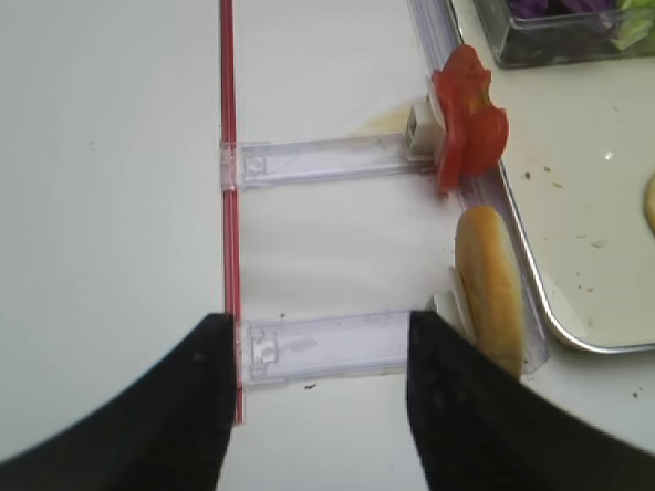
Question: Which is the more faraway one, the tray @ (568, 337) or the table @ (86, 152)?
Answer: table

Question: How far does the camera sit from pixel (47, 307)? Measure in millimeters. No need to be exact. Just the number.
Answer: 343

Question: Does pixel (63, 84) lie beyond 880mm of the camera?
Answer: no

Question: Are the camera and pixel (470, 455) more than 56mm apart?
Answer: yes

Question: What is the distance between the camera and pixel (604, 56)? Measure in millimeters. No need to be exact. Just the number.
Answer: 428

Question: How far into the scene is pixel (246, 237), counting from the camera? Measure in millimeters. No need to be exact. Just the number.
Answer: 364

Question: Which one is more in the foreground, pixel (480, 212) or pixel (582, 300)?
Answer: pixel (480, 212)

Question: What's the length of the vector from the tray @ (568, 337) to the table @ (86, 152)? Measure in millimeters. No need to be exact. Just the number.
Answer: 344

